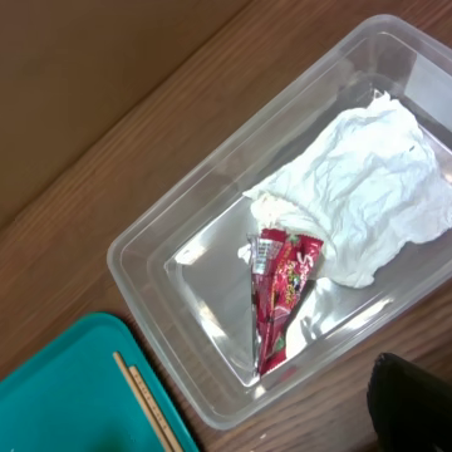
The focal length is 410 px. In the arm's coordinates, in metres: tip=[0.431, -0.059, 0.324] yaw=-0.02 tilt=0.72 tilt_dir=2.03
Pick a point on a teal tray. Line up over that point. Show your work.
Teal tray: pixel (63, 407)
Spot straight below the gripper: (302, 323)
Gap right in the image ≈ -0.277 m
Gap up in the image ≈ -0.104 m
Image right, in the arm's axes = (cos(yaw), sin(yaw)) = (cos(-0.02), sin(-0.02)) = (1.000, -0.020)
Image up, in the arm's axes = (-sin(yaw), cos(yaw)) = (0.020, 1.000)
Move = gap right × image right + gap up × image up = -0.277 × (1.000, -0.020) + (-0.104) × (0.020, 1.000) = (-0.279, -0.098) m
Goal = tip + move = (0.431, -0.059) + (-0.279, -0.098) = (0.152, -0.157) m
Distance to move = √((-0.279)² + (-0.098)²) = 0.296 m
Lined up before the move (within 0.02 m)? 0.296 ≥ 0.02, so no
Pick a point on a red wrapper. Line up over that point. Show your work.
Red wrapper: pixel (285, 252)
Spot straight below the gripper: (302, 323)
Gap right in the image ≈ -0.006 m
Gap up in the image ≈ 0.063 m
Image right, in the arm's axes = (cos(yaw), sin(yaw)) = (cos(-0.02), sin(-0.02)) = (1.000, -0.020)
Image up, in the arm's axes = (-sin(yaw), cos(yaw)) = (0.020, 1.000)
Move = gap right × image right + gap up × image up = -0.006 × (1.000, -0.020) + 0.063 × (0.020, 1.000) = (-0.005, 0.063) m
Goal = tip + move = (0.431, -0.059) + (-0.005, 0.063) = (0.426, 0.004) m
Distance to move = √((-0.005)² + 0.063²) = 0.063 m
Lined up before the move (within 0.02 m)? 0.063 ≥ 0.02, so no
